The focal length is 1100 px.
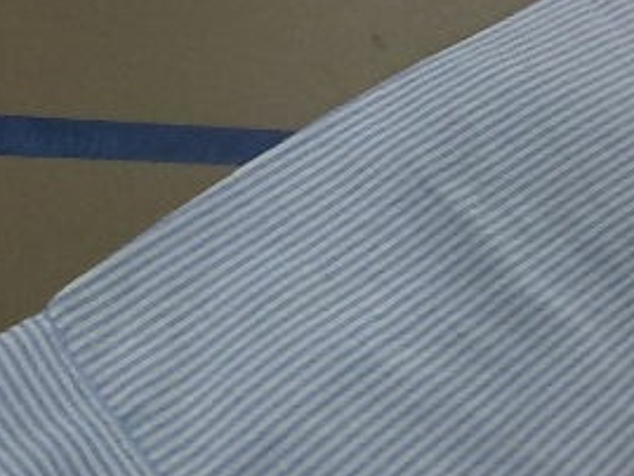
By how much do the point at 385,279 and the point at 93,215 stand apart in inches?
2.43

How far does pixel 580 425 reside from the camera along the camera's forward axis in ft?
0.74

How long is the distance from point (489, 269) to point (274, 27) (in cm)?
7.5

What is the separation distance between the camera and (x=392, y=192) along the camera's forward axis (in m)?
0.24

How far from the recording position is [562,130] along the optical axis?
0.873ft

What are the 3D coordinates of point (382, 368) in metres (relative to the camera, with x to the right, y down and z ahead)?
(0.013, 0.026, 0.217)

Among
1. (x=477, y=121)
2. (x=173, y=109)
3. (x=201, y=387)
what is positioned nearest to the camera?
(x=201, y=387)

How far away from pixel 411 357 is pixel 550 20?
4.34 inches

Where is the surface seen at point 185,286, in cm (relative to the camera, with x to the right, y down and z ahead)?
(-2.6, 0.9, 21.3)

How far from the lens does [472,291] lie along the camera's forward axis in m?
0.23

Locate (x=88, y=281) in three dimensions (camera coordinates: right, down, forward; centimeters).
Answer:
(-4.3, 0.8, 20.6)

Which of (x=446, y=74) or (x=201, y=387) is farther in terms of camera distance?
(x=446, y=74)

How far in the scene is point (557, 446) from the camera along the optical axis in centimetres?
22.2

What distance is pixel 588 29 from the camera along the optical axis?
28.7 centimetres

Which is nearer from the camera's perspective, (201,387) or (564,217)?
(201,387)

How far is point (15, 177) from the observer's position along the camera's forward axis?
0.22m

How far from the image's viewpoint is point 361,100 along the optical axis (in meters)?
0.25

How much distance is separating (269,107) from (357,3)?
42 millimetres

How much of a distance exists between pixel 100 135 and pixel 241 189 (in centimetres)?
3.2

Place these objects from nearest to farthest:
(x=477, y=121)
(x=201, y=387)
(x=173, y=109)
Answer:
(x=201, y=387)
(x=173, y=109)
(x=477, y=121)

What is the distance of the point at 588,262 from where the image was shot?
0.25m

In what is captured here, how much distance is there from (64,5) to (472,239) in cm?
10.4

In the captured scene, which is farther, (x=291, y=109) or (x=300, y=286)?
(x=291, y=109)
